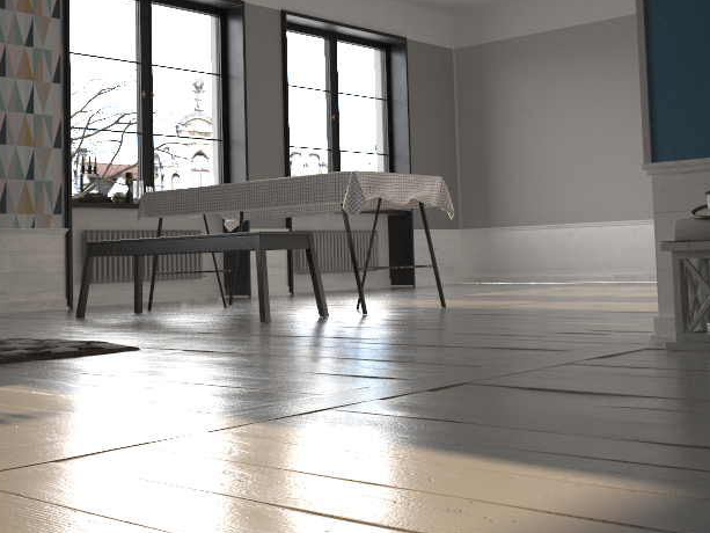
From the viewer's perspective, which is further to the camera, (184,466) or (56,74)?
(56,74)

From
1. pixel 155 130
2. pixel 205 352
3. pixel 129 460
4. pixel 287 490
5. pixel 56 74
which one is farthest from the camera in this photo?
pixel 155 130

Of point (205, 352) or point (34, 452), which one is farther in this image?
point (205, 352)

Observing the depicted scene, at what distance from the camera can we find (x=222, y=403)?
2.24 meters

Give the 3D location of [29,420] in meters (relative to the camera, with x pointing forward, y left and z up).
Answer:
(2.08, 0.65, -0.31)

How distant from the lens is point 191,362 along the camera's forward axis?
3.19 meters

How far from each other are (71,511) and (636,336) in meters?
2.69

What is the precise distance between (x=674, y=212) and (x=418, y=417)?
5.96ft

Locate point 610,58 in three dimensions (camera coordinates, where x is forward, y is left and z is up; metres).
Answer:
(10.09, -2.56, 2.07)

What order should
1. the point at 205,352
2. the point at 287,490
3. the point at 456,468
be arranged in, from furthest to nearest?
the point at 205,352 > the point at 456,468 > the point at 287,490

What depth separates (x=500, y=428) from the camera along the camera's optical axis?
1.81m

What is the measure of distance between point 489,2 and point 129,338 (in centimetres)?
758

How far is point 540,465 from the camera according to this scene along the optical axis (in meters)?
1.49

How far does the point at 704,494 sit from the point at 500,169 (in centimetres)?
987

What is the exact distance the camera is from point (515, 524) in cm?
117

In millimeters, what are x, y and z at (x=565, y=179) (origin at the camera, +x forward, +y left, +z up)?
(10475, -2166, 899)

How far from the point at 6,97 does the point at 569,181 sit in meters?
5.67

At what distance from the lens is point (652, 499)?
4.13 ft

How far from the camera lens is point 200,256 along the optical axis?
885 cm

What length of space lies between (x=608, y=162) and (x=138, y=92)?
4673 mm

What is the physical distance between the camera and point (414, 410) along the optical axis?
2.03 meters

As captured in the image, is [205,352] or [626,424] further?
[205,352]

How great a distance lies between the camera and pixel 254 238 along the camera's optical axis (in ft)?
17.2
